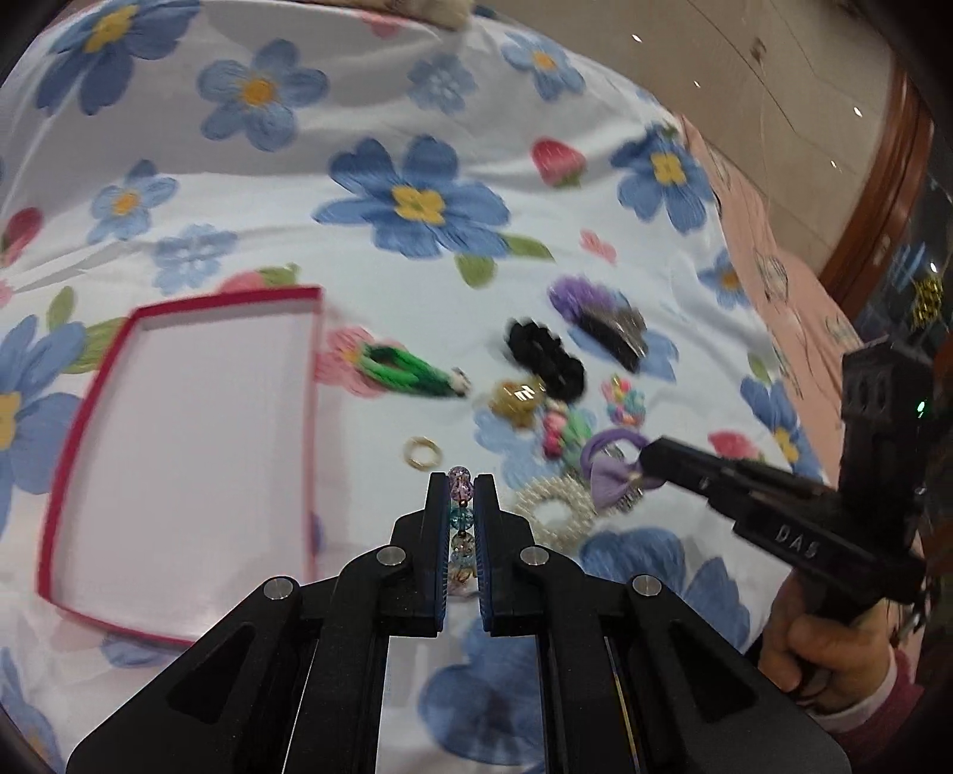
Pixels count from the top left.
* **longest side of the black scrunchie:** 9.0 centimetres.
* **the black scrunchie seen at [537, 350] distance from the floral sheet seen at [458, 184]:** 35.9 centimetres.
* **depth order the floral sheet seen at [458, 184] vs the black scrunchie - farther:** The floral sheet.
